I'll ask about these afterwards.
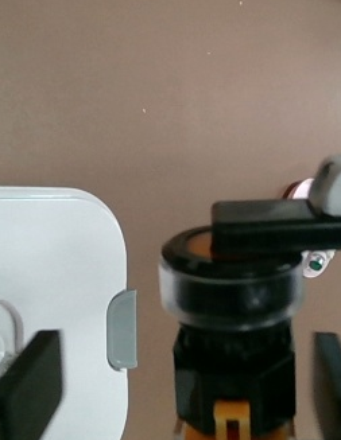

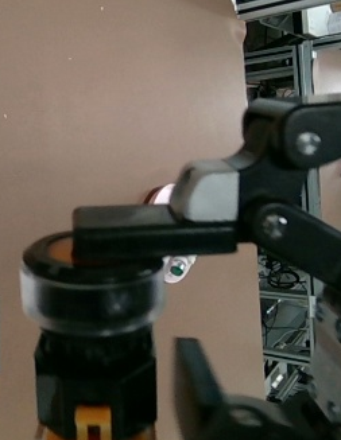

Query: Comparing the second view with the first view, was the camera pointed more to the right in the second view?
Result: Yes.
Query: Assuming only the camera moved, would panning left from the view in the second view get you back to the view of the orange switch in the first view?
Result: Yes.
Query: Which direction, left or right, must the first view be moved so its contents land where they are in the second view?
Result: Left.
